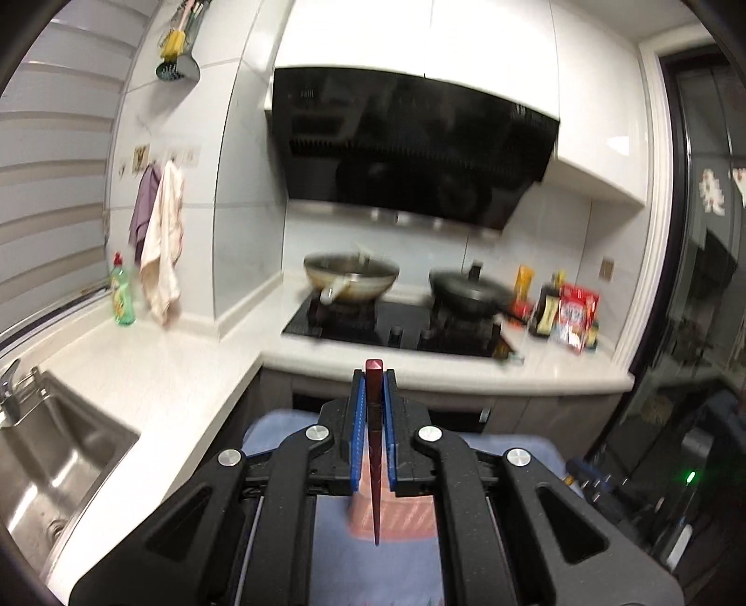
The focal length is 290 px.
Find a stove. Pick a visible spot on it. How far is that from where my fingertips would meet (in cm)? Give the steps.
Where the fingertips would meet: pixel (373, 377), depth ≈ 13.1 cm
Stove: pixel (457, 339), depth ≈ 93.3 cm
Forward = object depth − fingertip depth = 93.3 − 13.1 = 80.2 cm
Right of the fingertips ≈ 28.0 cm
Down from the fingertips ≈ 9.0 cm
Straight-line distance = √(forward² + right² + down²) = √(80.2² + 28.0² + 9.0²) = 85.4 cm
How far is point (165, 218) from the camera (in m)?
0.566
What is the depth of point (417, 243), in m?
1.198
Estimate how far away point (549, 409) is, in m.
0.778
